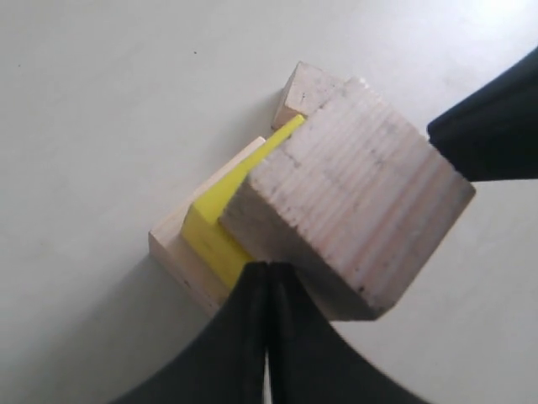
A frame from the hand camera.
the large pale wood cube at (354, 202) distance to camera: 4.3 inches
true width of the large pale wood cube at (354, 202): 1.9 inches
